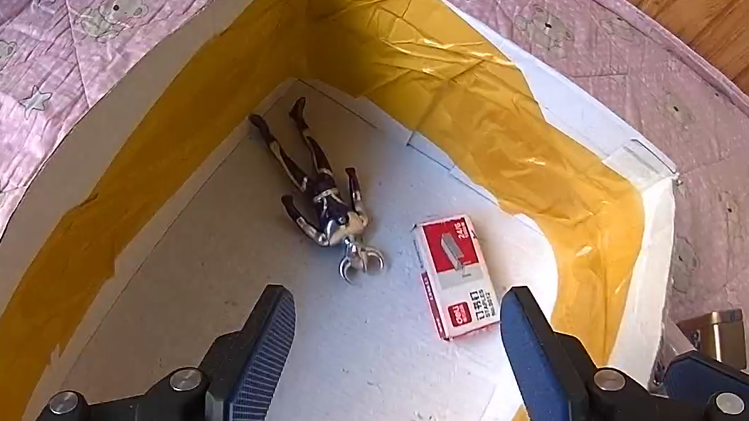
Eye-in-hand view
[request] Need to know how long the red staple box is before moving on. Use cm.
[reply] 7.0
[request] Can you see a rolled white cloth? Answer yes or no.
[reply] no
[request] Is a small gold tin visible? Answer yes or no.
[reply] yes
